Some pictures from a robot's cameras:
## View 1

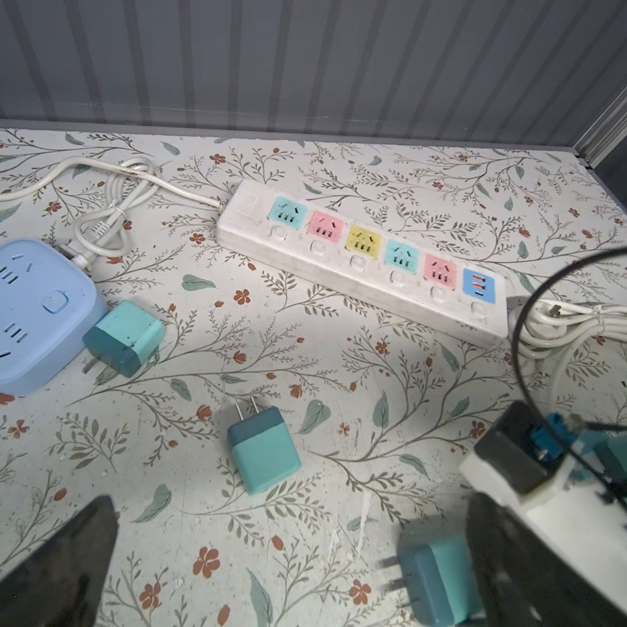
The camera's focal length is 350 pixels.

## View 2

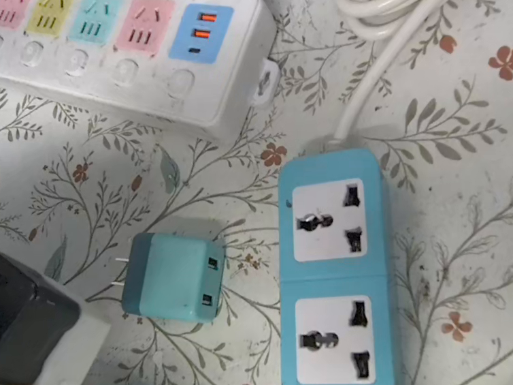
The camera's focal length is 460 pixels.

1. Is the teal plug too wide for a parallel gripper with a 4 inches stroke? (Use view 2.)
No.
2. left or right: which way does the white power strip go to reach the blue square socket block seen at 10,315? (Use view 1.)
Left.
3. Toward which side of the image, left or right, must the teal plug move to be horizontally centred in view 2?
Right.
